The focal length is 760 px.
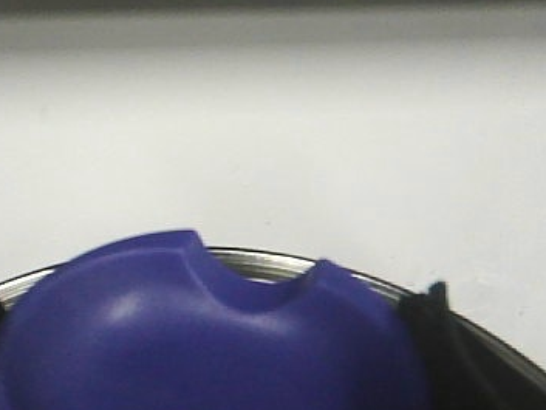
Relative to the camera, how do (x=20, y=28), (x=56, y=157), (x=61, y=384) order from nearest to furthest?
(x=61, y=384), (x=20, y=28), (x=56, y=157)

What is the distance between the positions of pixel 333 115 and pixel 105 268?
1.064ft

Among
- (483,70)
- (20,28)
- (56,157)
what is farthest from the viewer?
(483,70)

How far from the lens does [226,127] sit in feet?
1.333

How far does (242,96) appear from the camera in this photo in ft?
1.317

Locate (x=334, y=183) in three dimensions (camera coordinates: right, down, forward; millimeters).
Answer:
(35, -13, 439)

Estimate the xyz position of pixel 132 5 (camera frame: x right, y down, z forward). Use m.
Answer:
(-0.069, -0.098, 0.365)

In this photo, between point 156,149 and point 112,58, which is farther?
point 156,149

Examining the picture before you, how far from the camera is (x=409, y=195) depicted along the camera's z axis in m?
0.456

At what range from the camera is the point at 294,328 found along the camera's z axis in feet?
0.355

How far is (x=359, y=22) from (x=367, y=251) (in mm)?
137

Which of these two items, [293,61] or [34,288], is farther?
[293,61]

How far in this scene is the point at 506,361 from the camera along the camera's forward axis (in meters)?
0.096

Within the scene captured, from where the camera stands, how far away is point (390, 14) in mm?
408

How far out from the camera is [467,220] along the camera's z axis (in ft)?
1.555

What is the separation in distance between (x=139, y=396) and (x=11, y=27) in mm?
294

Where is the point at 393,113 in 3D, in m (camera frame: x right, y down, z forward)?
(0.067, -0.051, 0.432)

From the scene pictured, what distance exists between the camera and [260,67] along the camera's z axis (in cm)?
39.8

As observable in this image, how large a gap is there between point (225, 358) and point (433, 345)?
0.027 meters

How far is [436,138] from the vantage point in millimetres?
446

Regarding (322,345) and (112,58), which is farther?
(112,58)
